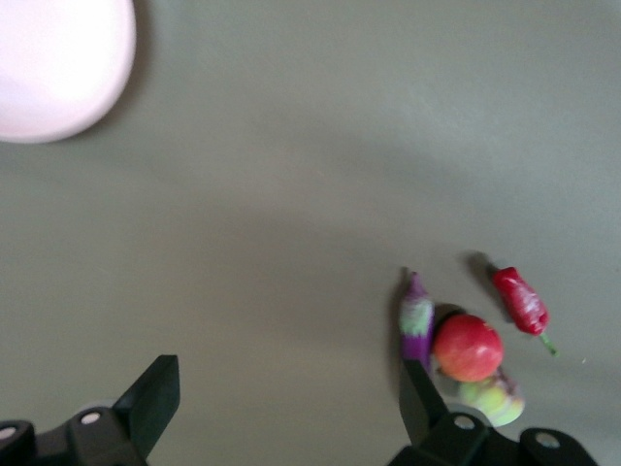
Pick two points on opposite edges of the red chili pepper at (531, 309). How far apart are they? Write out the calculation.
Actual span ≈ 3.9 cm
Endpoints: (514, 319), (542, 303)
Apparent span = sqrt((542 - 514)^2 + (319 - 303)^2) = 32 px
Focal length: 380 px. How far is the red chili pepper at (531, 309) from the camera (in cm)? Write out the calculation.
Depth = focal length * actual span / apparent span = 380 * 3.9 / 32 = 46.3 cm
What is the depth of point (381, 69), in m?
0.349
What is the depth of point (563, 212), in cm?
44.7
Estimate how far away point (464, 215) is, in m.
0.427
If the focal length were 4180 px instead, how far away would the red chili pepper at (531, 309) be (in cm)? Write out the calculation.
Depth = focal length * actual span / apparent span = 4180 * 3.9 / 32 = 509.4 cm
